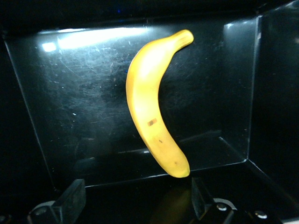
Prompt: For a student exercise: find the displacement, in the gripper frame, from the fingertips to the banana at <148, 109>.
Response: right by 0.8 centimeters / up by 6.3 centimeters / forward by 4.9 centimeters

